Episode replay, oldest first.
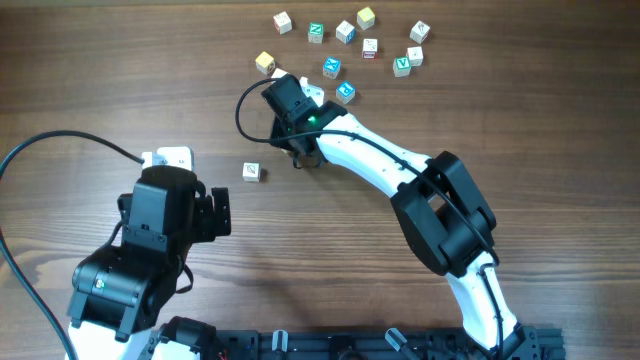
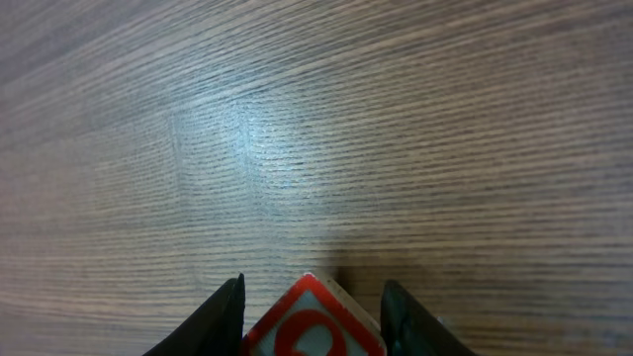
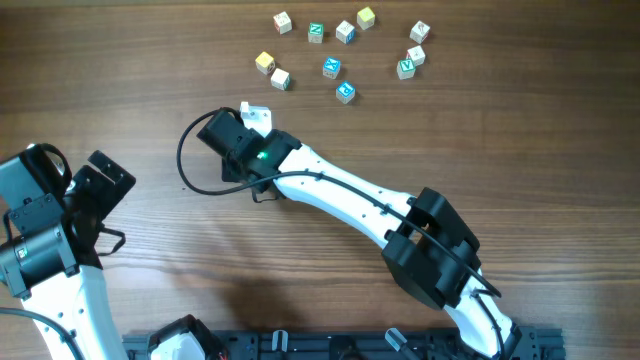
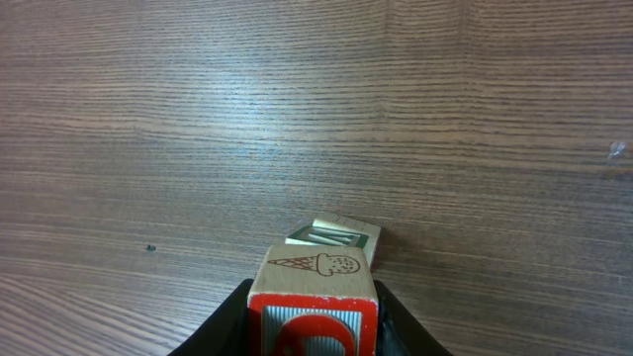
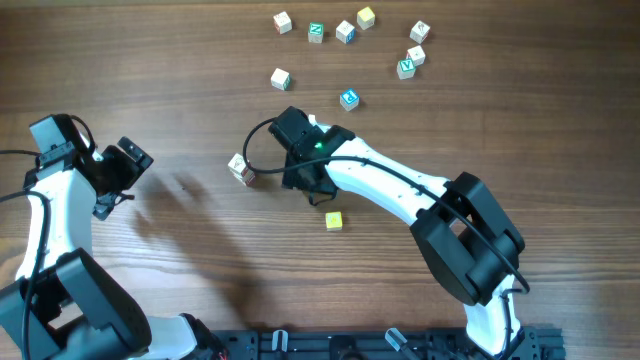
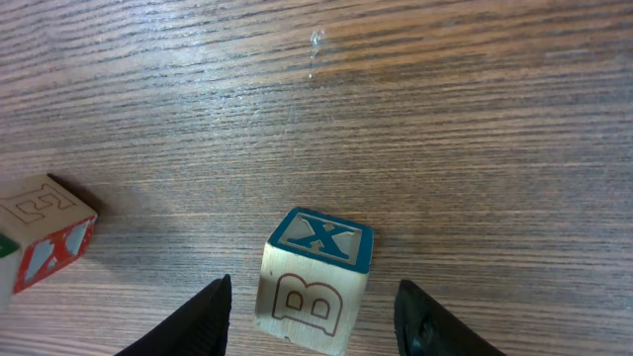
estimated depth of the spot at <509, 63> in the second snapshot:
10cm
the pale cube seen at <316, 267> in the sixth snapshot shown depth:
9cm
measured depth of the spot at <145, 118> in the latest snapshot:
12cm
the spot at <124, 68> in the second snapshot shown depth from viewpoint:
15cm
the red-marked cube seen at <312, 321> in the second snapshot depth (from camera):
9cm
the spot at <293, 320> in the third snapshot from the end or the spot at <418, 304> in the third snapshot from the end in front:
the spot at <293, 320> in the third snapshot from the end
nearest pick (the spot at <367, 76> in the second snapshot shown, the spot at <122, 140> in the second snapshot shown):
the spot at <367, 76> in the second snapshot shown
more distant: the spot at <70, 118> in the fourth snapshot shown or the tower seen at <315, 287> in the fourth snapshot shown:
the spot at <70, 118> in the fourth snapshot shown
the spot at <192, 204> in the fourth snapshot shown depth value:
21cm
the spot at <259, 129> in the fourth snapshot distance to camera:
19cm
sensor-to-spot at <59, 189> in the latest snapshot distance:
14cm
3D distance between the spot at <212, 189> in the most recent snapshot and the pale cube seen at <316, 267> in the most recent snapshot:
6cm
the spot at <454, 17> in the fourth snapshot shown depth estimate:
16cm
